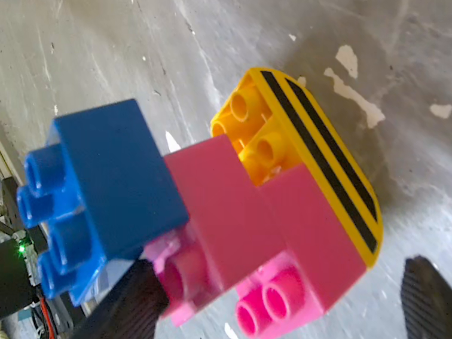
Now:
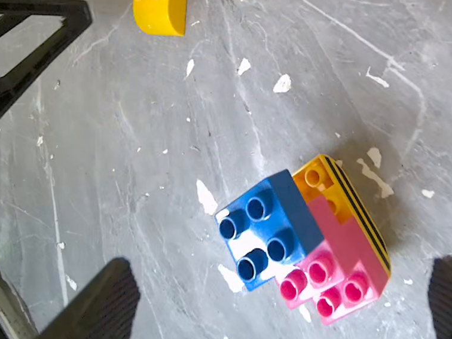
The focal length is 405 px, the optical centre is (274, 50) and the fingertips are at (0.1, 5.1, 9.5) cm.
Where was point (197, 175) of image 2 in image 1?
[164, 126]
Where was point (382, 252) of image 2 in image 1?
[367, 220]
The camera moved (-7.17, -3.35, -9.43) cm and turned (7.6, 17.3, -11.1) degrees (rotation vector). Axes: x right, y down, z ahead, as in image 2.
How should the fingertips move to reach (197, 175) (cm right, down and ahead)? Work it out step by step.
Match in image 1: (164, 126)
Lens distortion: small
Without the rotation = (164, 126) rotated by (-7.6, -17.3, 11.1) degrees = (-12, 159)
Parallax in x = -12 - 197 = -209 px
Pixels from centre = -12 - 274 = -286 px
Depth = (focal length * move right - pixels from centre * move ahead) / parallax = (405 * (-7.17) - (-286) * (-9.43)) / (-209) = (-2903.85 - 2696.98) / (-209) = -5600.83 / (-209) = 26.8 cm
Right of the camera: about -5.1 cm
Down from the camera: about 7.7 cm
Offset = (right, down, depth) - fingertips = (-5.1, 7.7, 26.8) - (0.1, 5.1, 9.5) = (-5.2, 2.6, 17.3) cm
Would the fingertips close on that exact spot? no
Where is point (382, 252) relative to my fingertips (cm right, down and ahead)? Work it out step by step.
Match in image 1: (367, 220)
Lens distortion: small
Without the rotation = (367, 220) rotated by (-7.6, -17.3, 11.1) degrees = (204, 289)
Parallax in x = 204 - 382 = -178 px
Pixels from centre = 204 - 274 = -70 px
Depth = (focal length * move right - pixels from centre * move ahead) / parallax = (405 * (-7.17) - (-70) * (-9.43)) / (-178) = (-2903.85 - 660.1) / (-178) = -3563.95 / (-178) = 20.0 cm
Right of the camera: about 5.3 cm
Down from the camera: about 9.3 cm
Offset = (right, down, depth) - fingertips = (5.3, 9.3, 20.0) - (0.1, 5.1, 9.5) = (5.2, 4.2, 10.5) cm
Would the fingertips close on that exact spot? no
